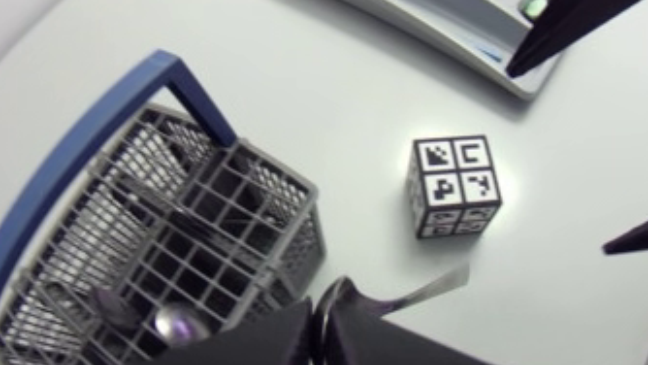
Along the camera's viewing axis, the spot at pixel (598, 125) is 15.6 in out.
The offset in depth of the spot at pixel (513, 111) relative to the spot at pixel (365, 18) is -2.7 in.
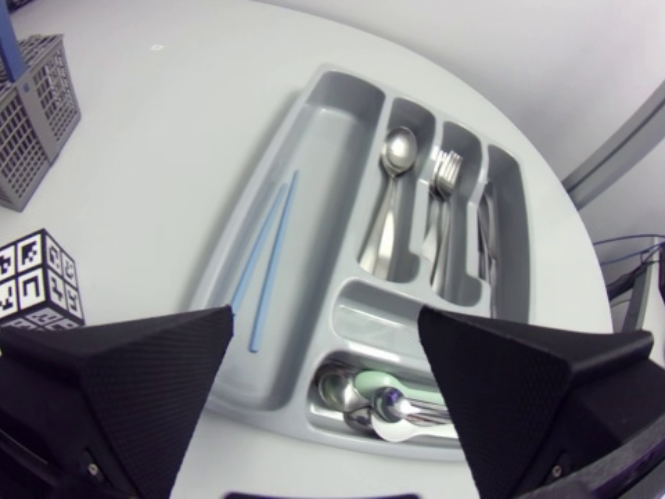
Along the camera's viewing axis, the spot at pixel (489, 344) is 2.5 in out.
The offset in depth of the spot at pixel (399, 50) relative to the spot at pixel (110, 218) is 11.2 in.
